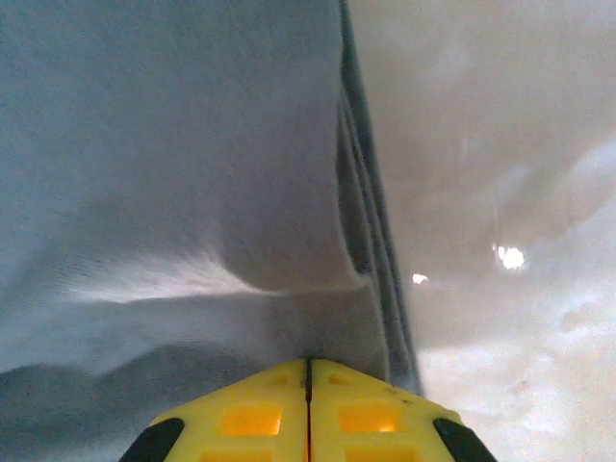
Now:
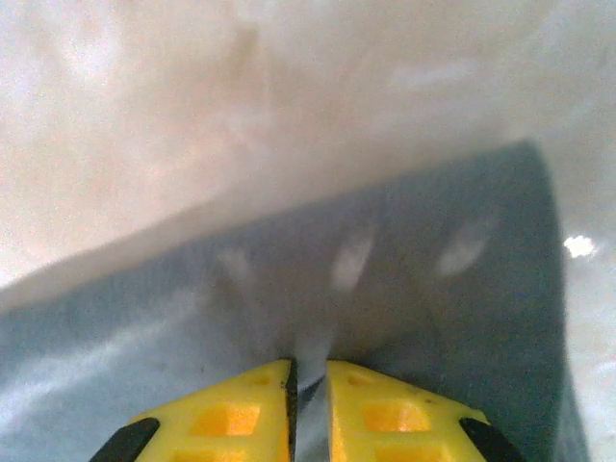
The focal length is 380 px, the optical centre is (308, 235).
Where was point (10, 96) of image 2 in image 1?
out of view
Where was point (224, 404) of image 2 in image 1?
moved
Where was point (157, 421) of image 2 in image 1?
on the gripper
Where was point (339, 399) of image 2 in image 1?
on the gripper
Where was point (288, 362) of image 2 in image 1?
on the gripper
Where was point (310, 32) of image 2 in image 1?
out of view
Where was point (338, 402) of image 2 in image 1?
on the gripper
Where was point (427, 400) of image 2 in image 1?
on the gripper
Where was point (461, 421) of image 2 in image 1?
on the gripper
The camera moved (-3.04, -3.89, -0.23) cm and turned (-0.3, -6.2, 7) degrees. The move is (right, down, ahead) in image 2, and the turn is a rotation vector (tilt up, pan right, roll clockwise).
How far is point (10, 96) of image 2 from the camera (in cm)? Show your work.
Same point in image 1: out of view, so can't triangulate
Depth ~ 7.6 cm
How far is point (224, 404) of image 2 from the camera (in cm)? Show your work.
Same point in image 1: it moved, so can't triangulate
Depth ~ 7.1 cm
